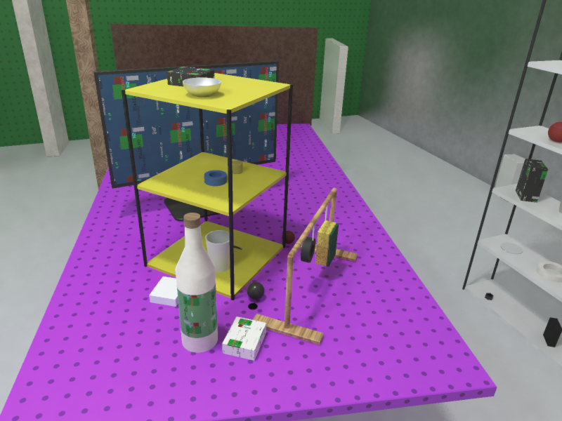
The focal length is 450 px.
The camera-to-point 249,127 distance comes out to 1469 millimeters.
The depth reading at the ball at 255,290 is 1069 millimeters.
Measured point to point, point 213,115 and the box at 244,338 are 732 millimeters apart.
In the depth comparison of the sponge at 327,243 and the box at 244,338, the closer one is the box.
